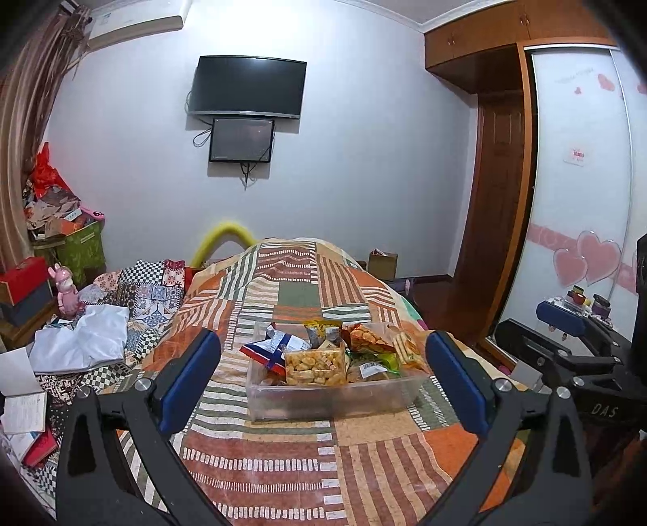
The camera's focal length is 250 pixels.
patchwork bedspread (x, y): (283, 457)
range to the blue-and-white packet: 32.0 centimeters.
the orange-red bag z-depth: 36.2 centimeters.
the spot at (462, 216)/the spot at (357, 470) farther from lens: The spot at (462, 216).
